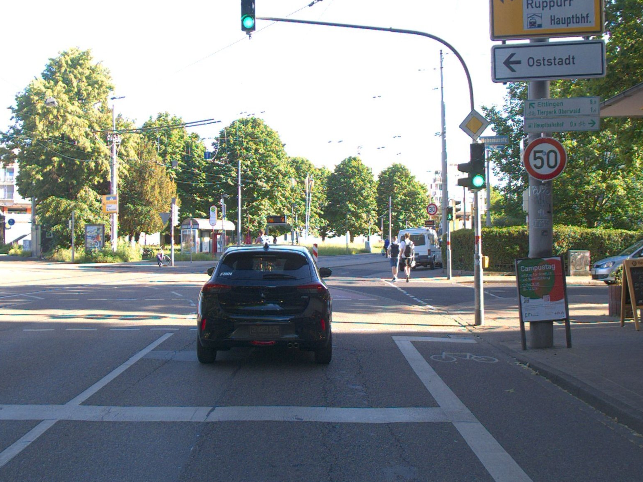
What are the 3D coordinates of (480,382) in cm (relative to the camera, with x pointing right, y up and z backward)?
(175, -148, -742)

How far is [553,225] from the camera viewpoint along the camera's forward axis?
96.3 feet

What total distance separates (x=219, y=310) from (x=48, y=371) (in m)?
2.06

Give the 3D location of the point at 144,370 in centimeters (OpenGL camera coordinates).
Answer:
(-206, -143, -768)

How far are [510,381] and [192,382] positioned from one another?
353 centimetres

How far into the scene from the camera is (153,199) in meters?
53.9

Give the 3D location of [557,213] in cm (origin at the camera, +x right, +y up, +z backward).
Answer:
(1079, 118, -3091)

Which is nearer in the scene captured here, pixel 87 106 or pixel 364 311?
pixel 364 311

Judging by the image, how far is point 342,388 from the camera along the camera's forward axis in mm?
7043

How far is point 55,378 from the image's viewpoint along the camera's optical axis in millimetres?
7138

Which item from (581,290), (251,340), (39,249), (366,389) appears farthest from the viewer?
(39,249)

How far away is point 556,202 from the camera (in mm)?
31090

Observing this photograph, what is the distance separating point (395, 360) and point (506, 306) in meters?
8.05

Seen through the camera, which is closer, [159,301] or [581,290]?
[159,301]

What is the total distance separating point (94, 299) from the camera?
17.0 m

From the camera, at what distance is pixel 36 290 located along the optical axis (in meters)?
19.6

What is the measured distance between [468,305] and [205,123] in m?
20.7

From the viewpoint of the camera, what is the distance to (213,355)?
8.02m

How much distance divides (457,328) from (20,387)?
7.70 meters

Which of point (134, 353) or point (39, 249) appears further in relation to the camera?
point (39, 249)

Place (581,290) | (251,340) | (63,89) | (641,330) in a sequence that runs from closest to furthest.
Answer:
(251,340) < (641,330) < (581,290) < (63,89)

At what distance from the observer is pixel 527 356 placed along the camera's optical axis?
355 inches

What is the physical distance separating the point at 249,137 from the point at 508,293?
160 ft
